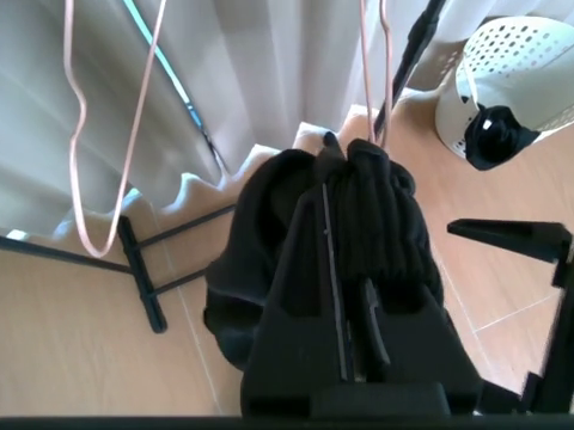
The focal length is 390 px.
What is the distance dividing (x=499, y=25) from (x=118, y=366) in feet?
5.117

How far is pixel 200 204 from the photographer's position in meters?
1.360

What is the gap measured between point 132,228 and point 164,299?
0.264 meters

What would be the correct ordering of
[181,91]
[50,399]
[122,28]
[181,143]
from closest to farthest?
[122,28] < [181,91] < [181,143] < [50,399]

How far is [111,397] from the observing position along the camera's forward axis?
120.8 cm

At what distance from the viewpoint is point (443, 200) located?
133.4cm

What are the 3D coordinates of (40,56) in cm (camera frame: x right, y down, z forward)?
(-39.3, -25.3, 64.1)

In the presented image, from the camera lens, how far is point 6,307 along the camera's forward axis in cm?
128.6

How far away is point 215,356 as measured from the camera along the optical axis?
1.231 meters

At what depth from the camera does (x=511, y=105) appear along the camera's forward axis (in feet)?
4.482

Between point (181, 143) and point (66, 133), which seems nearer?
point (66, 133)

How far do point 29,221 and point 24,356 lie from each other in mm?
421

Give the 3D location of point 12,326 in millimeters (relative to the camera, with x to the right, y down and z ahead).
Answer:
(-863, 353, 1269)

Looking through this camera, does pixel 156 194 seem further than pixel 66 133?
Yes

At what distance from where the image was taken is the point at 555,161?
1.357 meters

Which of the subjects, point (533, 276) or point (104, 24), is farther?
point (533, 276)

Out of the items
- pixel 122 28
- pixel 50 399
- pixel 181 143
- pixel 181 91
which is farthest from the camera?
pixel 50 399

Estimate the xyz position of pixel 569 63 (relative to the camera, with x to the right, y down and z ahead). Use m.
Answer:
(0.872, -0.468, 1.157)

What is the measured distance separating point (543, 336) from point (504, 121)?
28.38 inches

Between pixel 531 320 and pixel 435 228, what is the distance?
1.403 ft

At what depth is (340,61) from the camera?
95.6 centimetres

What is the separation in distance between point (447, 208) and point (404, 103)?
42.0cm

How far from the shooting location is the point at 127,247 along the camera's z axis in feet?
4.280
